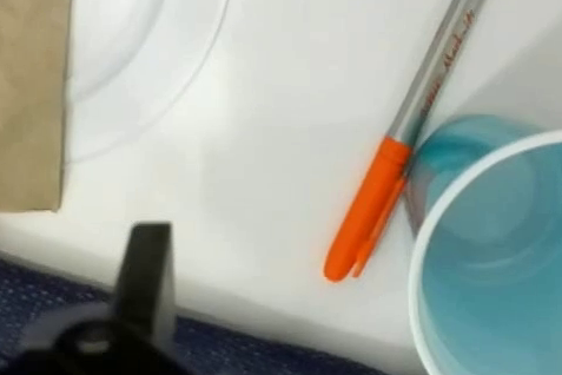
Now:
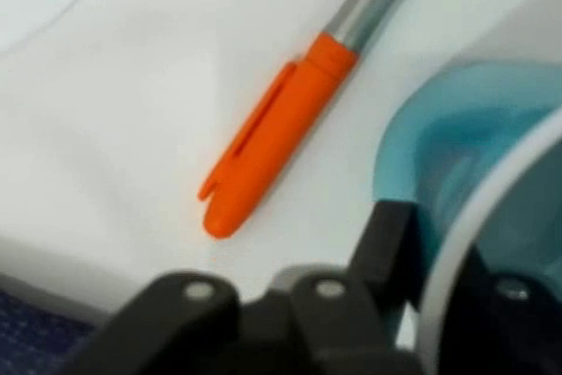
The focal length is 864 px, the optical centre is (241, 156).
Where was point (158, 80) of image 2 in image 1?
[232, 153]
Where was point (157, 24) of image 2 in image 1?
[230, 116]
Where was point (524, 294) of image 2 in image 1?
on the gripper
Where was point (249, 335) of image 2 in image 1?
on the gripper
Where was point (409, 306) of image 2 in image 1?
on the gripper
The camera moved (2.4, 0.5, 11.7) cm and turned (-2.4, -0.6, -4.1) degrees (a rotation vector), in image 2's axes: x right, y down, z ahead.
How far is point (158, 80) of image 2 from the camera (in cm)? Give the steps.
Match in image 1: (232, 153)
Lens distortion: small
With the camera's turn undone = (232, 153) rotated by (2.4, 0.6, 4.1) degrees = (243, 117)
Parallax in x = 243 − 158 = 85 px
Pixels from centre = 243 − 241 = 2 px
Depth = (focal length × move right − pixels from centre × move ahead) ÷ parallax = (864 × 2.4 − 2 × 11.7) ÷ 85 = (2073.6 − 23.4) ÷ 85 = 2050.2 ÷ 85 = 24.1 cm
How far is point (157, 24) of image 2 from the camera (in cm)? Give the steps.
Match in image 1: (230, 116)
Lens distortion: small
With the camera's turn undone = (230, 116) rotated by (2.4, 0.6, 4.1) degrees = (243, 79)
Parallax in x = 243 − 157 = 86 px
Pixels from centre = 243 − 241 = 2 px
Depth = (focal length × move right − pixels from centre × move ahead) ÷ parallax = (864 × 2.4 − 2 × 11.7) ÷ 86 = (2073.6 − 23.4) ÷ 86 = 2050.2 ÷ 86 = 23.8 cm
